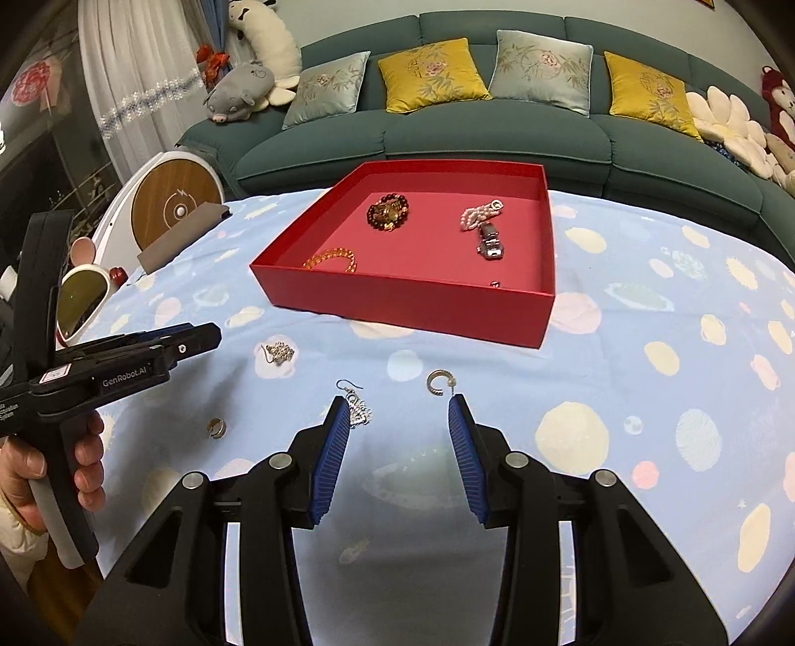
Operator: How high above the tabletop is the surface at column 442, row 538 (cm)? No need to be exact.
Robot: 0 centimetres
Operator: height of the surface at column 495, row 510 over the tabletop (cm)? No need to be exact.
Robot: 9 centimetres
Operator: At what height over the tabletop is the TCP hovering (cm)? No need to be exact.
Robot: 5 centimetres
